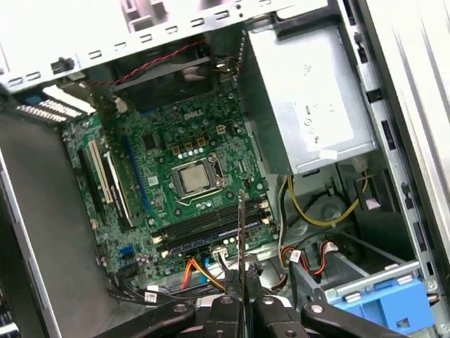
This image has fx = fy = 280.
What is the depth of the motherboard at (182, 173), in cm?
38.4
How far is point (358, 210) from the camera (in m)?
0.360
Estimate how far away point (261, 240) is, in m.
0.386
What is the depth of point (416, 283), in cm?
23.6
